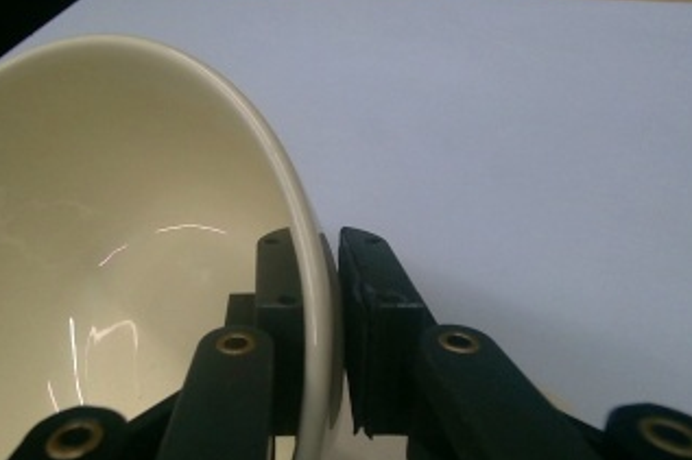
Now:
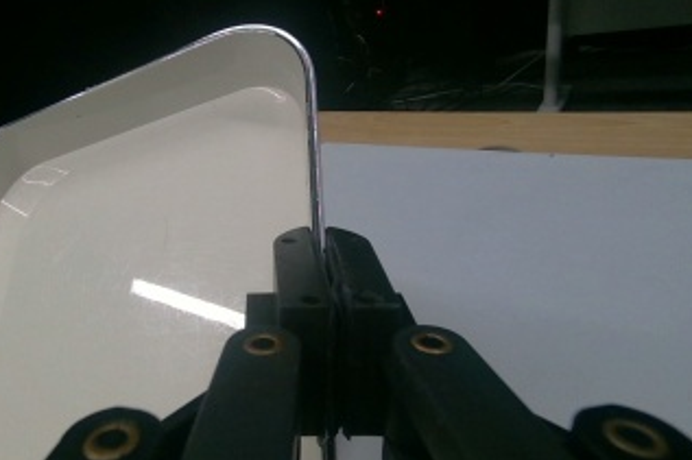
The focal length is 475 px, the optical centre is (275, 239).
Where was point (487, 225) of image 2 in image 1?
out of view
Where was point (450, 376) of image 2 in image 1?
on the gripper
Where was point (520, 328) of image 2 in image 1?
out of view
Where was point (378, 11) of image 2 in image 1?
out of view
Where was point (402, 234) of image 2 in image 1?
[660, 156]
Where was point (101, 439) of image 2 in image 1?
on the gripper
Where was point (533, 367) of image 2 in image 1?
out of view
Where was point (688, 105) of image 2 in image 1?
out of view
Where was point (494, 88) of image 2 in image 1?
out of view
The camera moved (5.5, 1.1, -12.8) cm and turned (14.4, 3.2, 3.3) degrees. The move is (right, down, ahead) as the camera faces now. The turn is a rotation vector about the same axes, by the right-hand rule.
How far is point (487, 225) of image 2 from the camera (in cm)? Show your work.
Same point in image 1: out of view, so can't triangulate
Depth by eye ≈ 31.3 cm
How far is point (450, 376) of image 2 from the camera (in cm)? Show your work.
Same point in image 1: it moves with the camera, so can't triangulate
Depth by eye ≈ 6.3 cm
